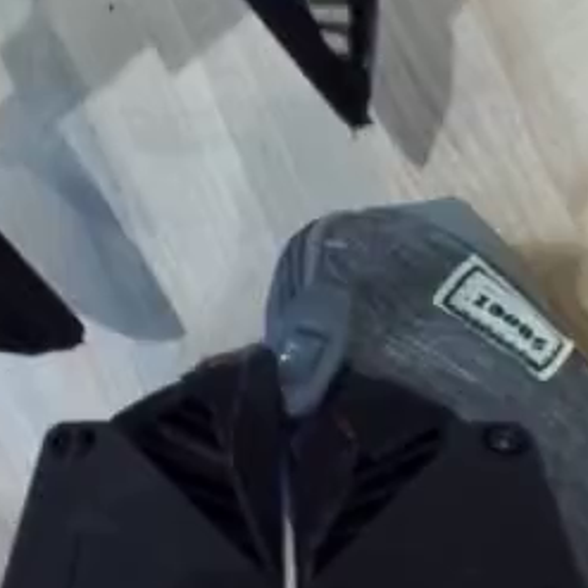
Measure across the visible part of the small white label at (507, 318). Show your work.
Physical size: about 3.5 cm
Edges: (450, 275), (564, 361)
Apparent size = sqrt((564 - 450)^2 + (361 - 275)^2) = 143 px
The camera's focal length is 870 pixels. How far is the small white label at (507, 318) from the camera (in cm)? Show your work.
Distance = focal length * physical size / apparent size = 870 * 3.5 / 143 = 21.3 cm
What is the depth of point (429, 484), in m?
0.153
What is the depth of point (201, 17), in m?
0.299
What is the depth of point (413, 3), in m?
0.278
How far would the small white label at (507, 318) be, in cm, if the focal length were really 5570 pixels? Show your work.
Distance = focal length * physical size / apparent size = 5570 * 3.5 / 143 = 136.3 cm
